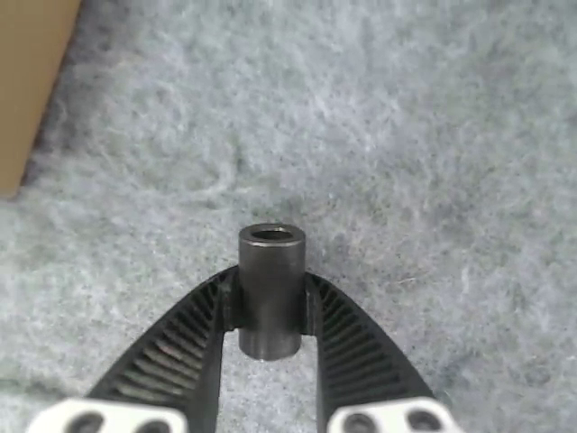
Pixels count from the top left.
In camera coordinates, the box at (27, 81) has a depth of 10.4 cm.
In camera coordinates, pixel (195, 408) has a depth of 7.8 cm.
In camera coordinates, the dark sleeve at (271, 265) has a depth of 10.9 cm.
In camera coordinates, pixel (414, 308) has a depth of 13.5 cm.
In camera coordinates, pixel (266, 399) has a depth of 14.0 cm.
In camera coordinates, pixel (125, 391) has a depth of 7.9 cm.
